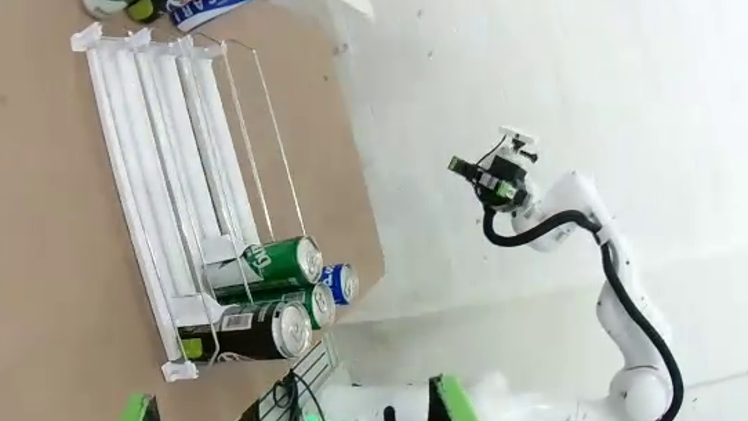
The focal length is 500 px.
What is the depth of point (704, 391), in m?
1.579
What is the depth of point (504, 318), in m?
1.940
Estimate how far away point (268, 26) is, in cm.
81.3
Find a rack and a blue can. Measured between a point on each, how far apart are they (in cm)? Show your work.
Rack: at (182, 193), depth ≈ 56.2 cm
Blue can: at (340, 276), depth ≈ 58.5 cm
Offset in the image plane ≈ 20.5 cm
Depth offset = 58.5 - 56.2 = 2.3 cm
Distance = √(offset in the image plane² + depth offset²) = √(20.5² + 2.3²) = 20.6 cm
